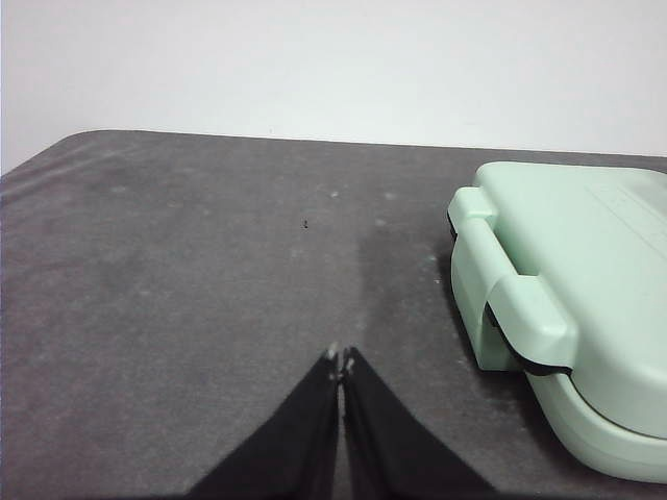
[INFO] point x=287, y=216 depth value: 0.48 metres.
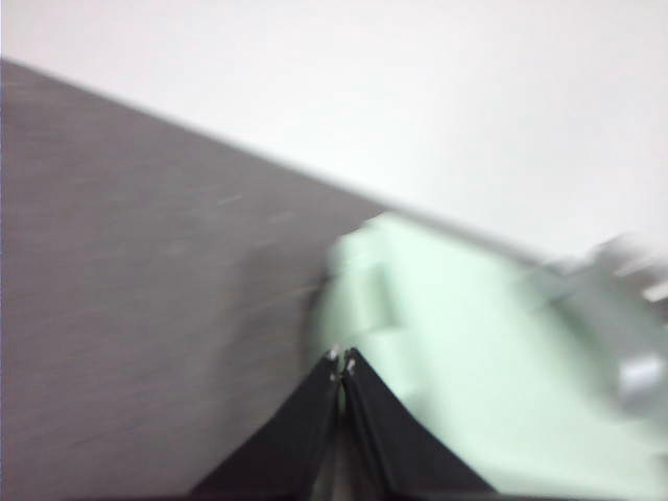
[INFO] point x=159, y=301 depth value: 0.33 metres.
